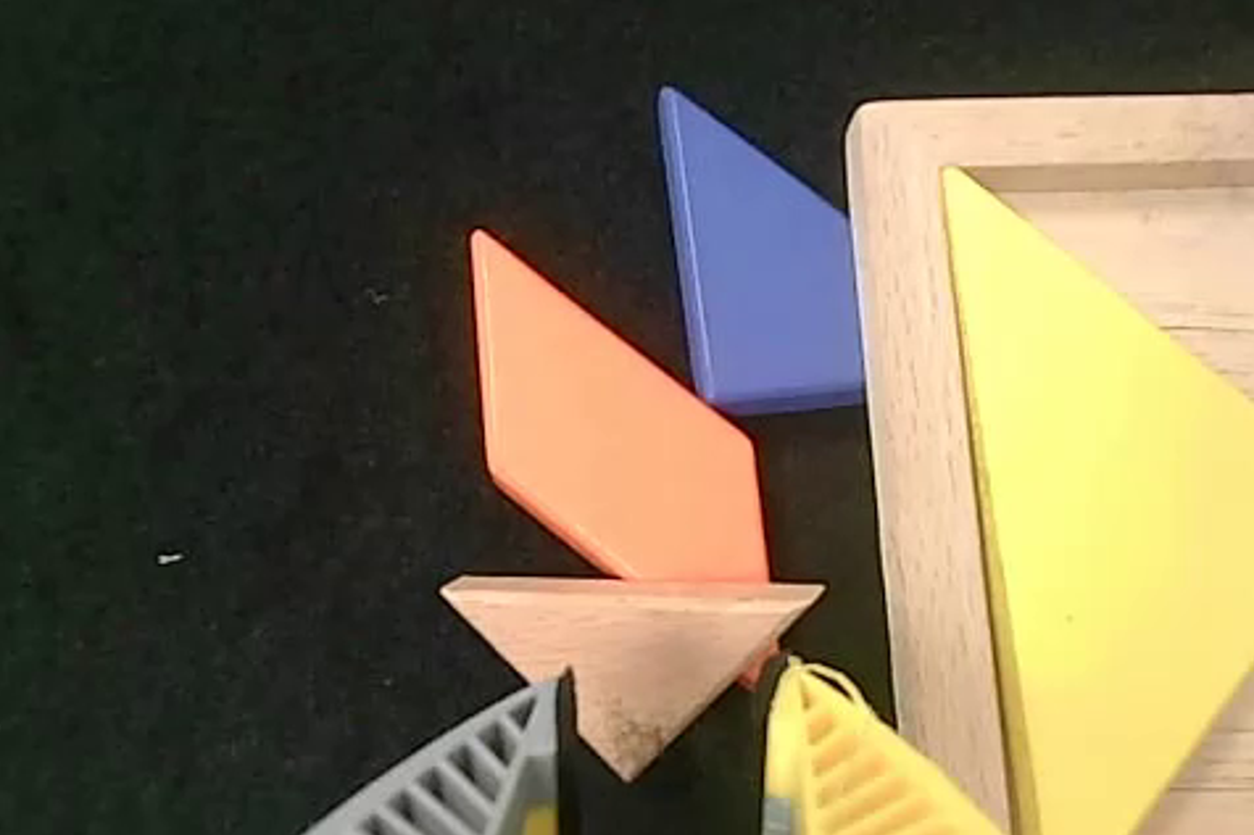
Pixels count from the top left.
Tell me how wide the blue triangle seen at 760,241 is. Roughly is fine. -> 24 mm
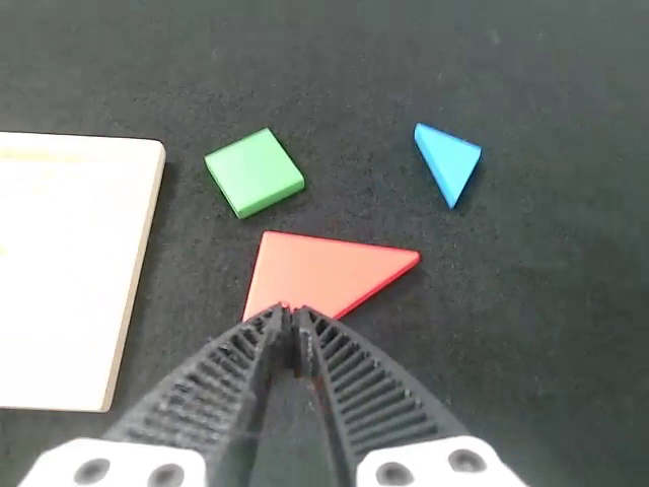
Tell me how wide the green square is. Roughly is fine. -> 34 mm
